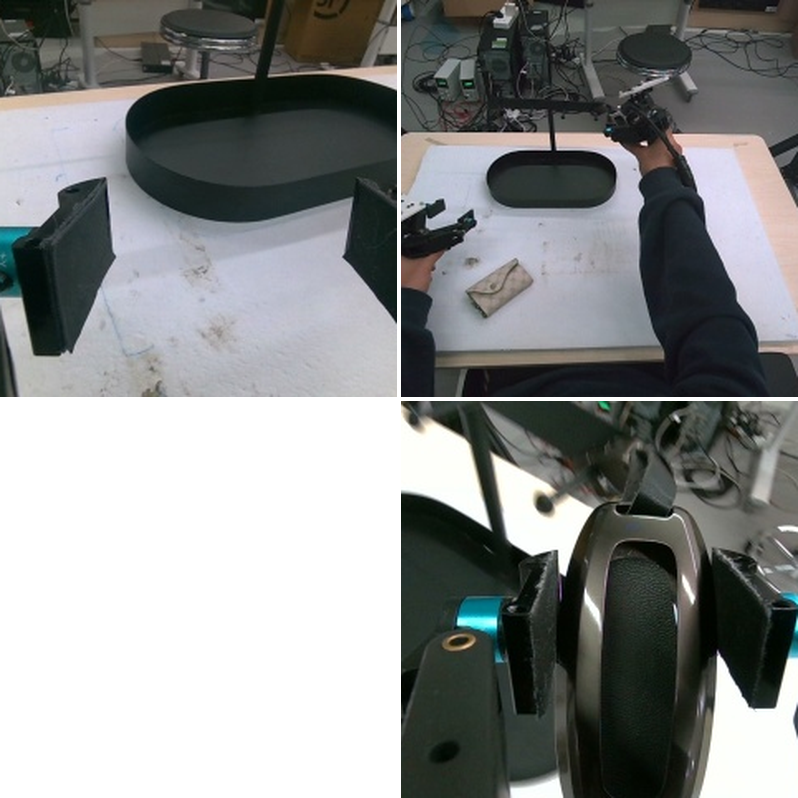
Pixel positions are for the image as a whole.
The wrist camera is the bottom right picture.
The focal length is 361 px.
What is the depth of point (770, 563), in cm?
121.3
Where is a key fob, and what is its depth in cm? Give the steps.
Pixel: (636, 649)
Edge pixels: (560, 649), (714, 649)
Size in pixels = 714 - 560 = 154 px
Physical size ≈ 4.3 cm
Depth = focal length · physical size / size in pixels = 361 · 4.3 / 154 = 10.1 cm
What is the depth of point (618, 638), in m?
0.097
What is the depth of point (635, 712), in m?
0.096
